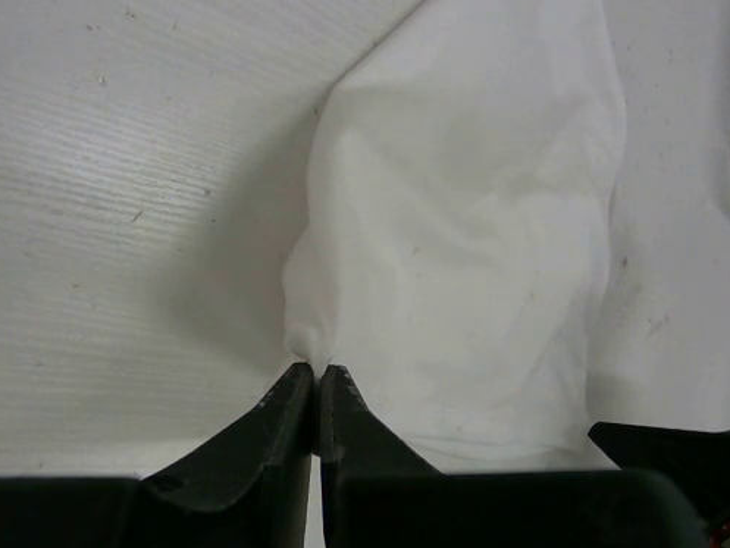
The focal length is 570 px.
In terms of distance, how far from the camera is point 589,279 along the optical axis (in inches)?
15.67

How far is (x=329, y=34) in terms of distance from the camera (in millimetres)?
256

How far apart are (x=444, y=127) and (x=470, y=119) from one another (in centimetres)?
2.1

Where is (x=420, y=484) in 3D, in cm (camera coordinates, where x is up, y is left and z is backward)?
(-1.2, -0.3, -3.3)

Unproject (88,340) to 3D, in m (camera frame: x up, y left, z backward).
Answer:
(-0.022, 0.093, -0.186)

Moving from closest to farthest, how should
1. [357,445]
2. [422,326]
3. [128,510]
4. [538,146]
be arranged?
[128,510], [357,445], [422,326], [538,146]

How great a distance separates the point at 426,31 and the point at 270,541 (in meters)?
0.270

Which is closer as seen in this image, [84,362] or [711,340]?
[84,362]

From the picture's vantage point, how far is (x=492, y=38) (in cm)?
32.8

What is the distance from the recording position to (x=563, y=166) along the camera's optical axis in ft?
1.220

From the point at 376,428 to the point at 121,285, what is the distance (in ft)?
0.428

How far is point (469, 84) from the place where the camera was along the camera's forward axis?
1.028 ft

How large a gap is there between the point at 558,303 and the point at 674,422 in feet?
0.847

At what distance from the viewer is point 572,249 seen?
0.378 metres

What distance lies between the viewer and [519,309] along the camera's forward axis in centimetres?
33.2

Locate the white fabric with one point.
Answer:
(463, 247)

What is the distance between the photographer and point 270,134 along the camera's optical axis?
235 mm

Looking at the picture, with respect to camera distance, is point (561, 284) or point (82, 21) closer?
point (82, 21)
